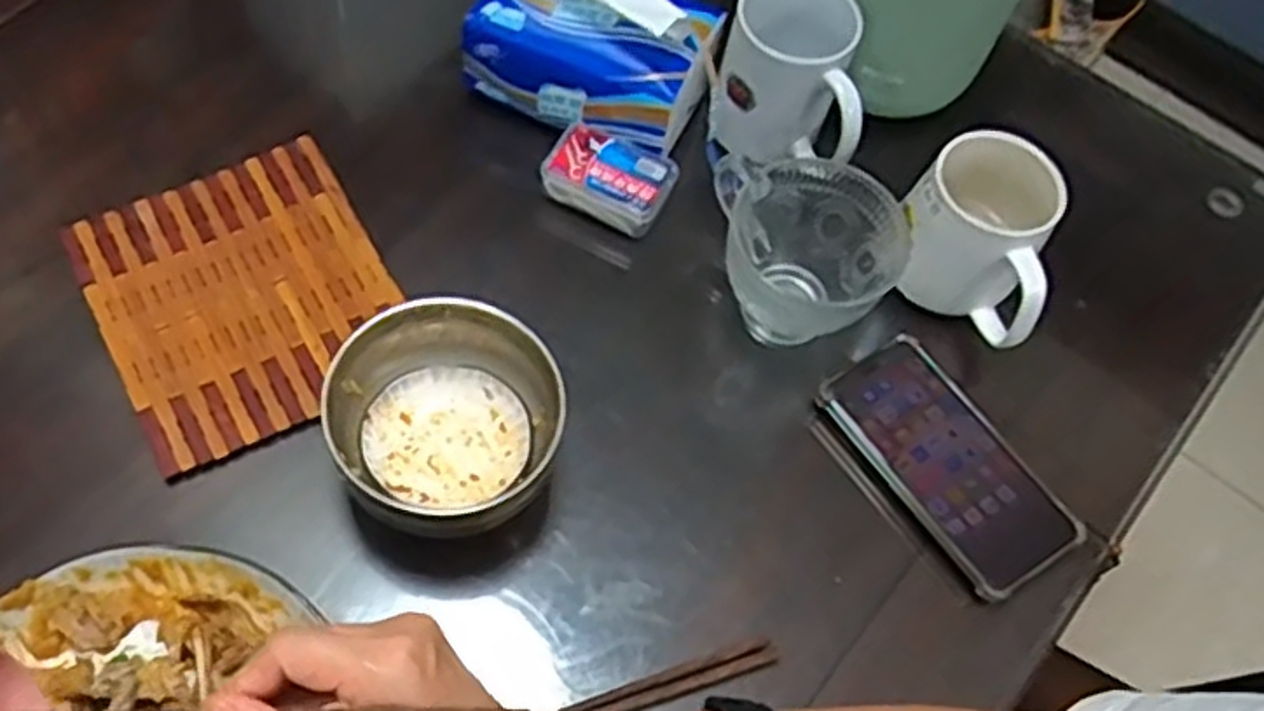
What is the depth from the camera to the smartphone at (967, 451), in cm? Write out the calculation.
Edges: (857, 361), (1040, 574)
Real size across the line of sight ≈ 17.5 cm
Apparent size = √((1040 - 857)² + (574 - 361)²) = 281 px
Focal length ≈ 1010 px
Distance from the camera = focal length · real size / apparent size = 1010 · 17.5 / 281 = 62.9 cm
